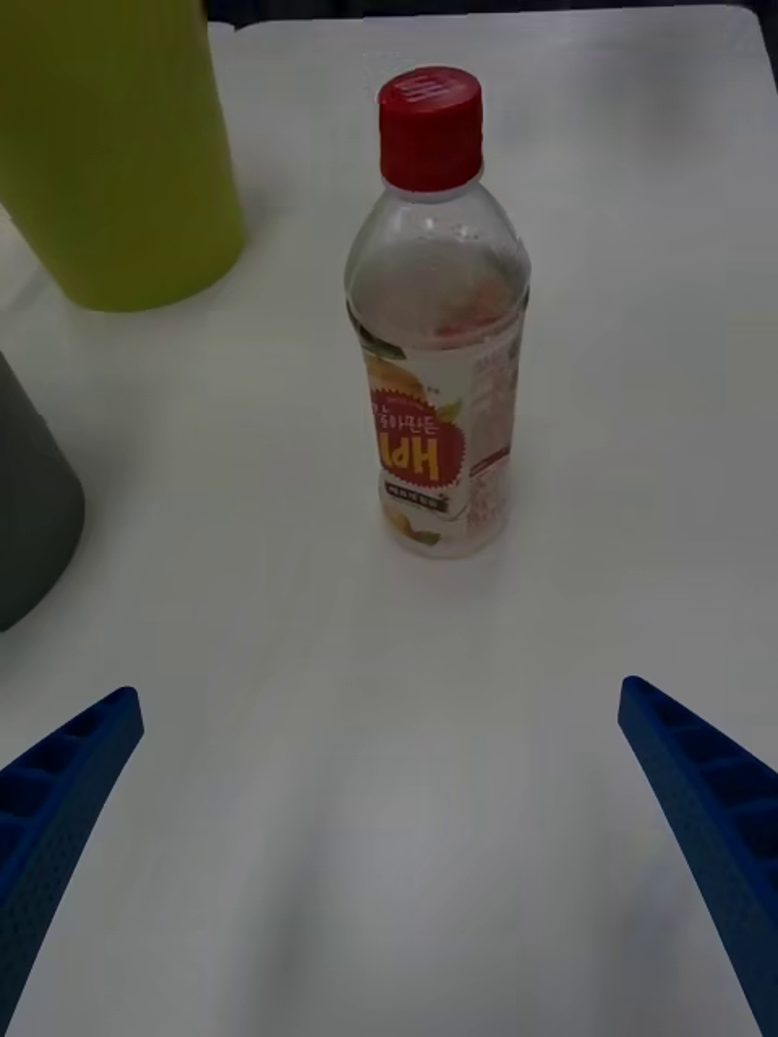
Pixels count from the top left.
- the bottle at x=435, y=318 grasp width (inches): 2.5
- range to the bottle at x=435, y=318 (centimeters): 21.3
